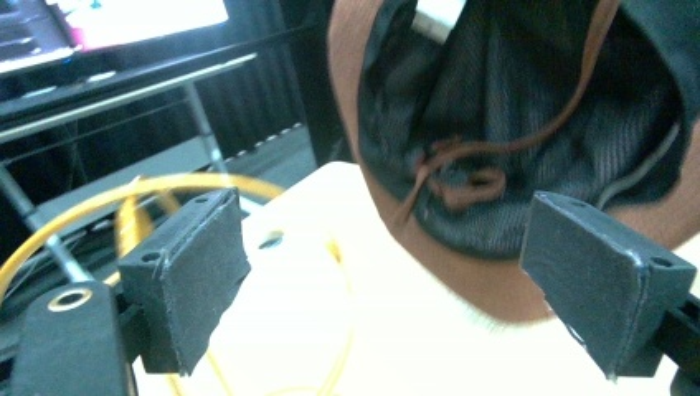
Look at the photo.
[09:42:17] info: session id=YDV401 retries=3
[request] Give me the depth of the surface at (225, 142).
[reply] The camera is separated from the surface at (225, 142) by 2411 mm.
[request] How far is the surface at (42, 213) from me, looking through this camera?
[reply] By my estimate, the surface at (42, 213) is 1357 mm from the camera.
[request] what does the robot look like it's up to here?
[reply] maybe reaching for a hat or bag
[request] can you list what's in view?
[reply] there's a brown and black hat or bag with a cord, a bright white surface, a yellow cable, two dark gripper jaws, and a metal-framed table or stand with something bright on it.
[request] Of the two, the spot at (124, 20) and the surface at (405, 289), which one is farther back?
[reply] Of the spot at (124, 20) and the surface at (405, 289), the one farther from the camera is the spot at (124, 20).
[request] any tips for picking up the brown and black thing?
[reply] grip the brown edge gently
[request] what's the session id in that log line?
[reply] the session id is YDV401.
